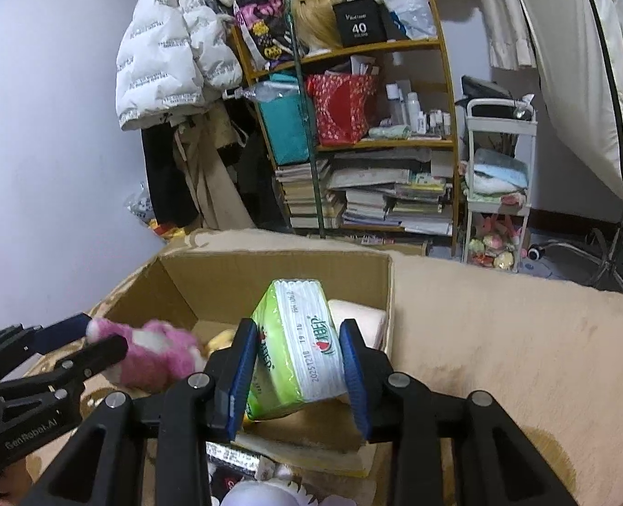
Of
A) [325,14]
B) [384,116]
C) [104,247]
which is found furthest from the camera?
[104,247]

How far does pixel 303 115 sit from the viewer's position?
0.869 m

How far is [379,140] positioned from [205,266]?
2.585 ft

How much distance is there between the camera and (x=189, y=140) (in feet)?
3.158

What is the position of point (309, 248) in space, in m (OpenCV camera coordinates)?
(-0.003, -0.008, 0.464)

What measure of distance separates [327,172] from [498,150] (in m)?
0.635

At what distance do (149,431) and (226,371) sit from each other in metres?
0.032

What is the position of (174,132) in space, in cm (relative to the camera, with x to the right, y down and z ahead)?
(-51.9, -46.6, 92.8)

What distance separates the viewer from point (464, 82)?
555mm

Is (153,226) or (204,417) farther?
(153,226)

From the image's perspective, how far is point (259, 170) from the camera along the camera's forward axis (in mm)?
1182

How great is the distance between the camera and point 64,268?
87.4cm

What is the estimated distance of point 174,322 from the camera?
0.989 ft

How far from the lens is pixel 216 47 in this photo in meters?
0.735

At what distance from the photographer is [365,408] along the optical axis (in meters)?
0.069

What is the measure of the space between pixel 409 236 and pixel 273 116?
65.9cm

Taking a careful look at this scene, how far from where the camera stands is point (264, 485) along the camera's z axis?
14.9 cm

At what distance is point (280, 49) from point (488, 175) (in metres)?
0.788

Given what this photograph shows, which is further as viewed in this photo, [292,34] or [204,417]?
[292,34]

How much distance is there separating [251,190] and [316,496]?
1167 mm

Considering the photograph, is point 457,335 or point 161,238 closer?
point 457,335

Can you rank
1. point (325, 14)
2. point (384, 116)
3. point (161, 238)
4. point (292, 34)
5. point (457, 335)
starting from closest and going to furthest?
point (457, 335) → point (325, 14) → point (292, 34) → point (384, 116) → point (161, 238)

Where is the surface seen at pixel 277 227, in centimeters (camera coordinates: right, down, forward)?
(-15.4, -11.6, 127.6)
